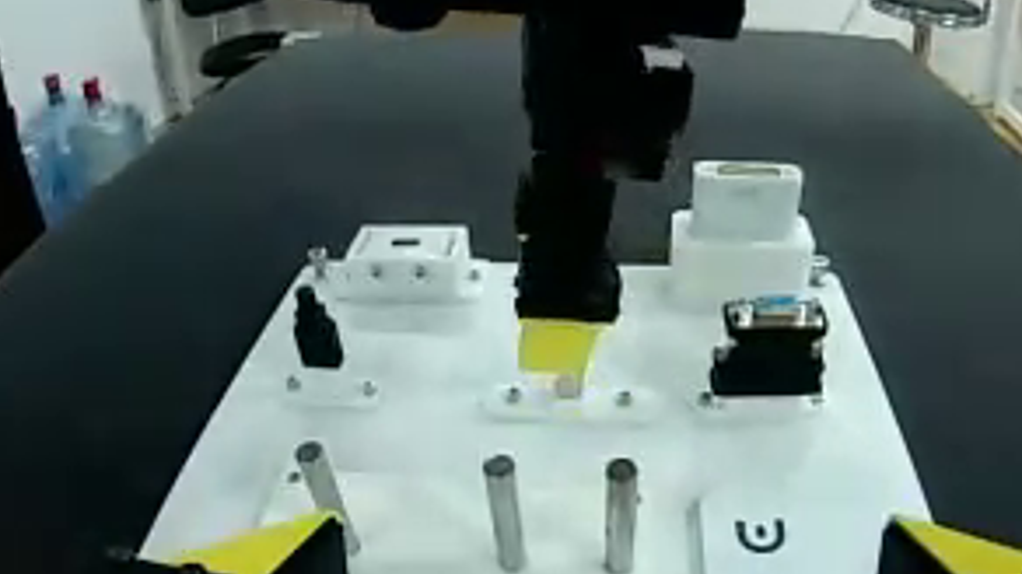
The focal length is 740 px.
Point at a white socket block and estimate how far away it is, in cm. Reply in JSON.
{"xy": [740, 197], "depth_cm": 29.8}
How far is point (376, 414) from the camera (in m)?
0.254
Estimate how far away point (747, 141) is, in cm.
49.1
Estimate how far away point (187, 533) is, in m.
0.199
